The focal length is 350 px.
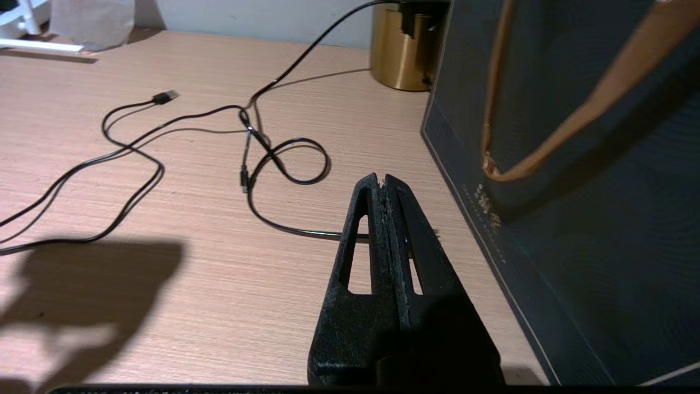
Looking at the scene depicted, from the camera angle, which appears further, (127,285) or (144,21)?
(144,21)

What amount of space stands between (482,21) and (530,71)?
0.08 meters

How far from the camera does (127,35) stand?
0.56 meters

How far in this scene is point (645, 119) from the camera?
0.17 metres

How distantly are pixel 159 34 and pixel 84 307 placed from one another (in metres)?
0.50

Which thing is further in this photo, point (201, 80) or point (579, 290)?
point (201, 80)

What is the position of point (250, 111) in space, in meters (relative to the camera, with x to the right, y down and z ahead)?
(-0.135, -0.115, 0.468)

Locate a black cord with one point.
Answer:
(284,159)

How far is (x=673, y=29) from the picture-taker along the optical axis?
12.6 cm

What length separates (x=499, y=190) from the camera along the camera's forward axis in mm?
305

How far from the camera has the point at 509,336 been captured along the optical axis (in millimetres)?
289

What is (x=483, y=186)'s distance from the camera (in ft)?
1.07

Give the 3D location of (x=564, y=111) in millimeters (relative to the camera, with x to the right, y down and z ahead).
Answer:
(130, -53, 214)

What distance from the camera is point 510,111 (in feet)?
0.85

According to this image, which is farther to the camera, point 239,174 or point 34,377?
point 239,174

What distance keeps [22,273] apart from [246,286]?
0.626 ft

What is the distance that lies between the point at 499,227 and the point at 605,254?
0.361 feet

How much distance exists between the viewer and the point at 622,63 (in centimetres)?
14.4
